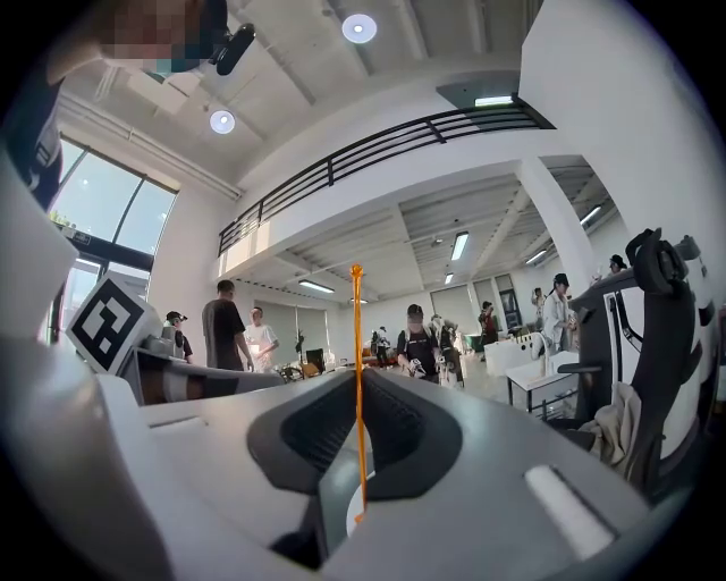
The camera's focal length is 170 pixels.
[request] Distance, the point at [348, 128] to the point at [514, 280], in centimetres?
[reply] Around 564 cm
[request] Say the depth of the point at [256, 158]. [centimetres]
[reply] Around 311 cm
[request] The point at [348, 128] or the point at [251, 185], farther from camera?
[reply] The point at [251, 185]
[request] depth of the point at [475, 387]
[centimetres]
[reply] Around 263 cm
[request] Depth reading at the point at [514, 280], in centimetres?
[reply] Around 403 cm
[request] Does the camera see the point at [365, 152] from a shorter distance than the point at [440, 301]? Return a boolean.
[reply] True
